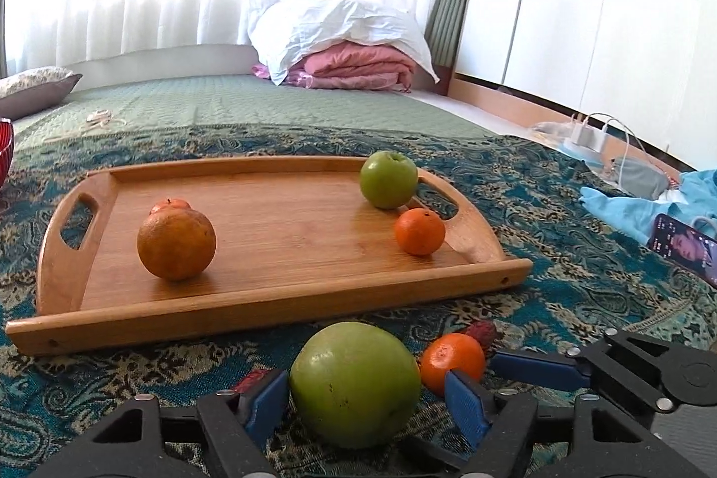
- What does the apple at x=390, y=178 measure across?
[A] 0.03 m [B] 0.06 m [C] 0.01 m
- B
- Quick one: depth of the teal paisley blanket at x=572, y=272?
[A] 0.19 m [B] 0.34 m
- B
